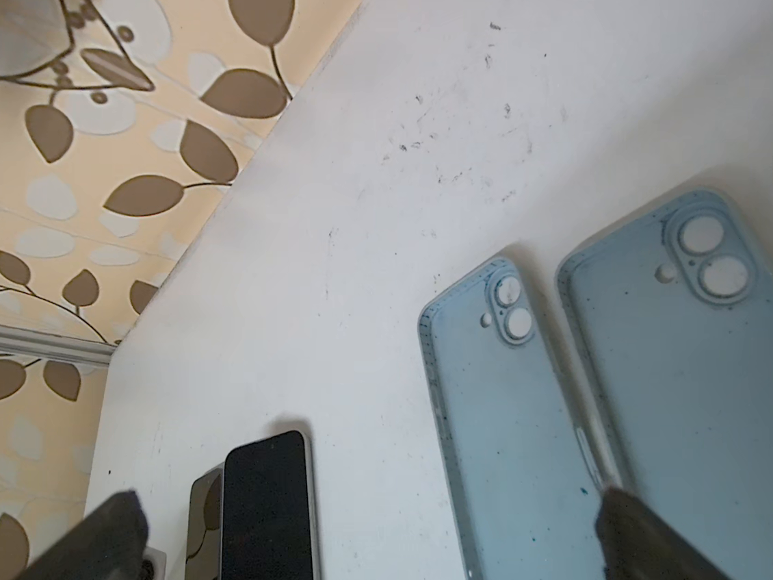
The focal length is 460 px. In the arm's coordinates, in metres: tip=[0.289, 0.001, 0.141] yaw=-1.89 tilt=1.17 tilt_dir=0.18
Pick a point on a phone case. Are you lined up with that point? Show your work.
Phone case: pixel (525, 494)
Spot straight below the gripper: (633, 522)
Gap right in the image: about -0.043 m
Gap up in the image: about 0.010 m
Image right, in the arm's axes = (cos(yaw), sin(yaw)) = (cos(-1.89), sin(-1.89)) = (-0.314, -0.949)
Image up, in the arm's axes = (-sin(yaw), cos(yaw)) = (0.949, -0.314)
Move = gap right * image right + gap up * image up = -0.043 * (-0.314, -0.949) + 0.010 * (0.949, -0.314) = (0.023, 0.038) m
Target = tip + move = (0.289, 0.001) + (0.023, 0.038) = (0.312, 0.039) m
Length of the move = sqrt(0.023^2 + 0.038^2) = 0.044 m
Lined up (within 0.02 m)? 0.044 >= 0.02, so no
